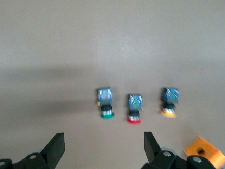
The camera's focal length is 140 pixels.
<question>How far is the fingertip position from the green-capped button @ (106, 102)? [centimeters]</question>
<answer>17.7 cm</answer>
